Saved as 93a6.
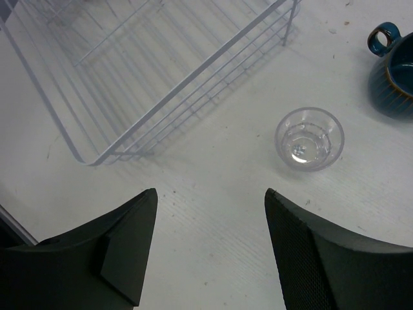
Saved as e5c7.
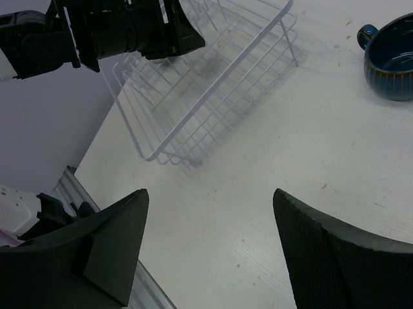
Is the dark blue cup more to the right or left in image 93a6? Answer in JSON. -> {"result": "right"}
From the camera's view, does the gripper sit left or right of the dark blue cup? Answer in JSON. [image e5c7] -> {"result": "left"}
